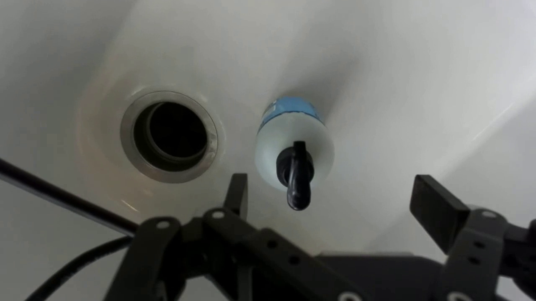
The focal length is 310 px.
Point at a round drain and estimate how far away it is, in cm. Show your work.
Pixel: (168, 128)
Edges: (120, 137), (217, 137)
Size in pixels = 217 - 120 = 97 px
Physical size ≈ 11.5 cm
Distance from the camera = focal length · physical size / size in pixels = 310 · 11.5 / 97 = 36.8 cm
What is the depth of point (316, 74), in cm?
33.6
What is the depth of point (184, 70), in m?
0.34
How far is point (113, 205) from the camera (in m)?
0.39
